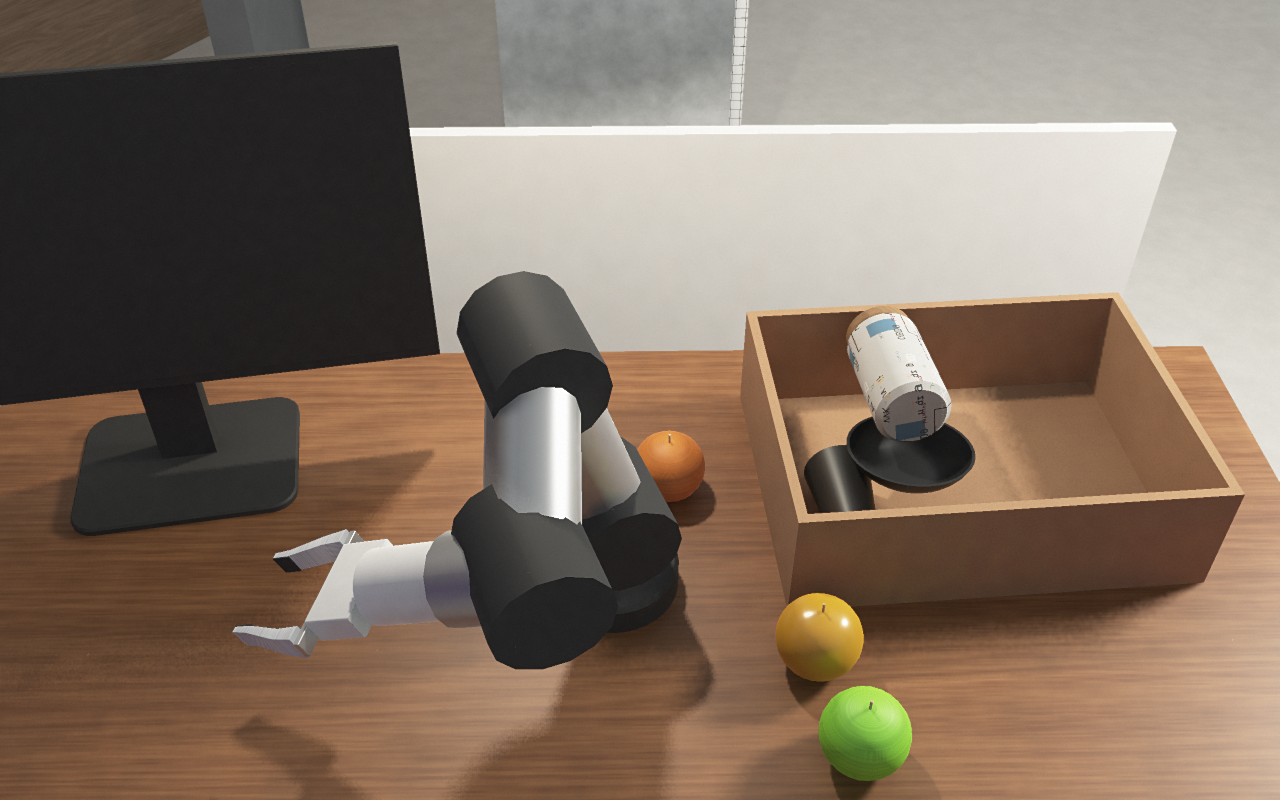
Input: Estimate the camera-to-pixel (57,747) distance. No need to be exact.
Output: Around 1.0 m
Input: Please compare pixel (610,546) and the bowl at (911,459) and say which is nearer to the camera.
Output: Pixel (610,546)
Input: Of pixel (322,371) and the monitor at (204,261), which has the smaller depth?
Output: The monitor at (204,261)
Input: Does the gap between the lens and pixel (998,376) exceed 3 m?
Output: No
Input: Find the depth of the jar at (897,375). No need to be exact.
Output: Around 1.2 m
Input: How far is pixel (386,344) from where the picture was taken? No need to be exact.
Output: Around 1.2 m
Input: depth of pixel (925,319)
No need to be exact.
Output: Around 1.3 m
